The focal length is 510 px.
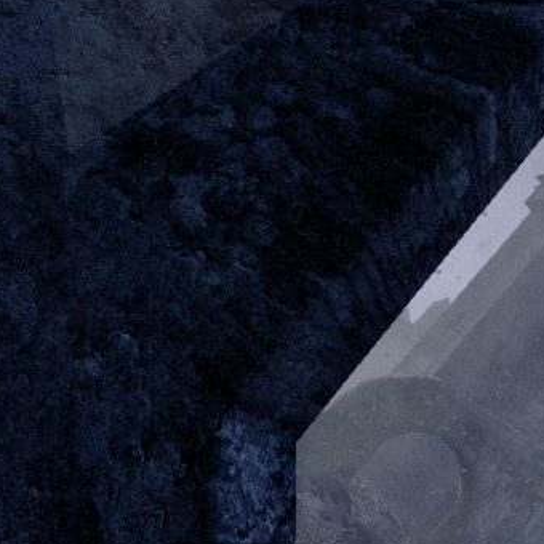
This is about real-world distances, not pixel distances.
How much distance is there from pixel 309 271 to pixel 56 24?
180 centimetres

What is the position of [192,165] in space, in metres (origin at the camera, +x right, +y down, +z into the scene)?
(-0.32, -0.46, 2.19)

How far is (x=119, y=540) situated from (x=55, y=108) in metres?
1.89

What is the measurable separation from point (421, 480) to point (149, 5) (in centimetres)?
1985

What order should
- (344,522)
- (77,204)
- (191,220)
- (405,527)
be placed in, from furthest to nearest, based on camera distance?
(405,527)
(344,522)
(77,204)
(191,220)

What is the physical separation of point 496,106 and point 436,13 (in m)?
0.51

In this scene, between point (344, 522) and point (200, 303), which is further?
point (344, 522)

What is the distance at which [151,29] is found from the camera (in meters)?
2.52

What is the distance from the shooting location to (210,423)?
1.69m

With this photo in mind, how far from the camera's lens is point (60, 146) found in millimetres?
2514

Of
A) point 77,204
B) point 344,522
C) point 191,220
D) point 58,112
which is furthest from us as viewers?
point 344,522

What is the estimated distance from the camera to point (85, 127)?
2.52 meters

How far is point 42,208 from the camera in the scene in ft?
7.95

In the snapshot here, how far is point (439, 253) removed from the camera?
7.02 feet

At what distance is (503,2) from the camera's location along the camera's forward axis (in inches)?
73.3

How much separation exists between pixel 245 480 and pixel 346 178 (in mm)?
1096

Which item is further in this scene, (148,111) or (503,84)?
(148,111)

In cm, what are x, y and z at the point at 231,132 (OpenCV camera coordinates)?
(-17, -60, 219)

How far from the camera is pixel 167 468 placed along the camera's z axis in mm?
1670

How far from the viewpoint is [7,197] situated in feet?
8.23

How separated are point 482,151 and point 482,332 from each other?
62.0ft

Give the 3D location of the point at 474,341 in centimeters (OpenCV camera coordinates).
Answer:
(782, 264, 1909)
